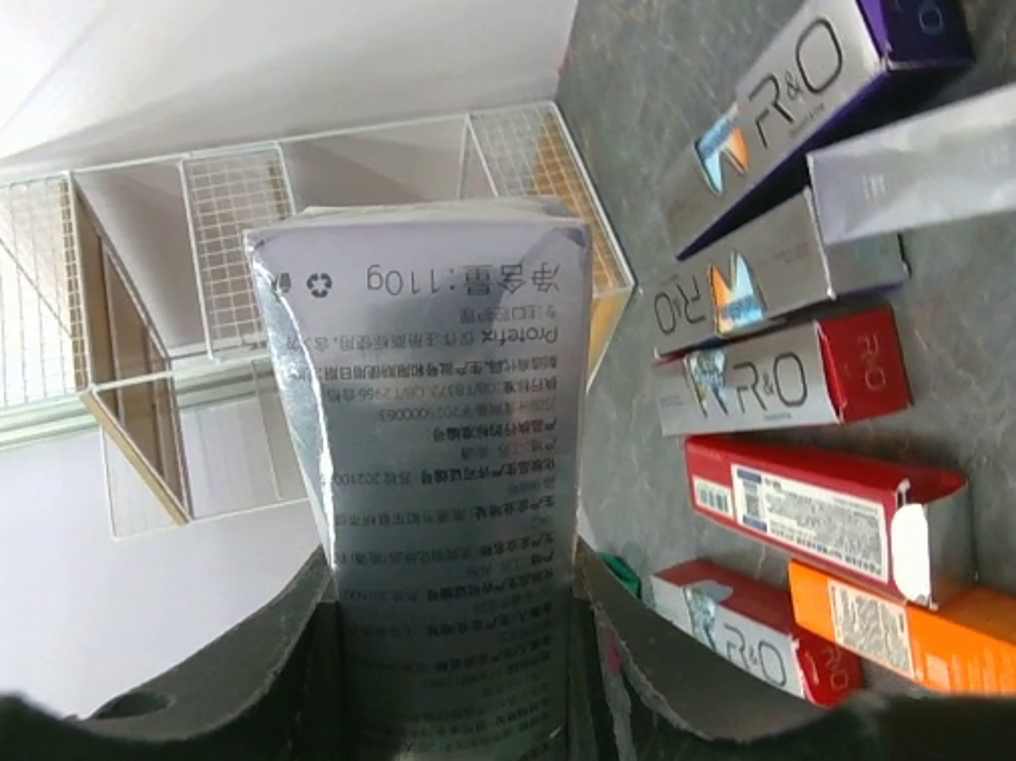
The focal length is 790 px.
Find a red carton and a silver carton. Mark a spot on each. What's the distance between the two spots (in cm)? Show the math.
Red carton: at (886, 527), depth ≈ 33.8 cm
Silver carton: at (766, 272), depth ≈ 38.0 cm
Difference across the image ≈ 12.5 cm
Depth difference = 38.0 − 33.8 = 4.2 cm
Straight-line distance = √(difference across the image² + depth difference²) = √(12.5² + 4.2²) = 13.2 cm
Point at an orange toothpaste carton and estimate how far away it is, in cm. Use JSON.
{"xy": [992, 643], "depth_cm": 30.1}
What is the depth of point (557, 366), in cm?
10.2
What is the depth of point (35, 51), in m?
0.517
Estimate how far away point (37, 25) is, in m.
0.501
